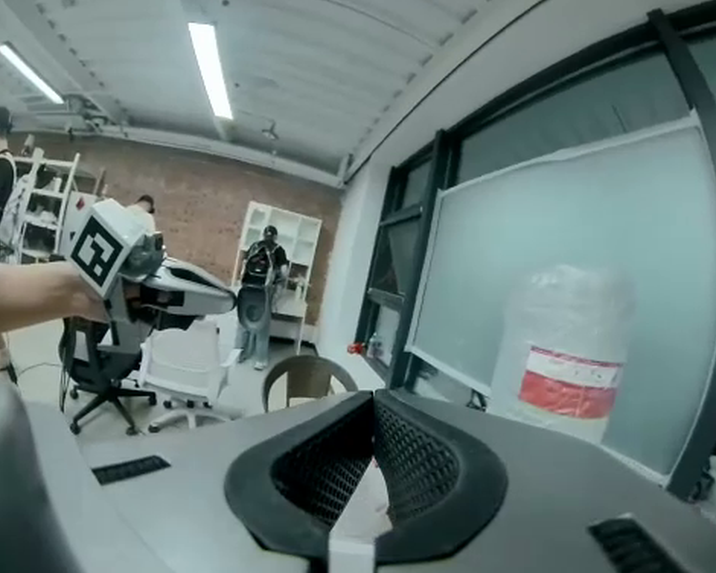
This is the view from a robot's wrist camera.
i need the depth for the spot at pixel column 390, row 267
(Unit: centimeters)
222.4 cm.
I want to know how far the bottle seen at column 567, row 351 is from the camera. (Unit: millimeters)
274 mm.
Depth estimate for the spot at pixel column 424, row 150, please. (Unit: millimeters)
1940 mm.
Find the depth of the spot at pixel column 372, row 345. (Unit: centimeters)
227.3 cm.
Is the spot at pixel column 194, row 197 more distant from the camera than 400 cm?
Nope.
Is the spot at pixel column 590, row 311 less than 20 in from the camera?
Yep.
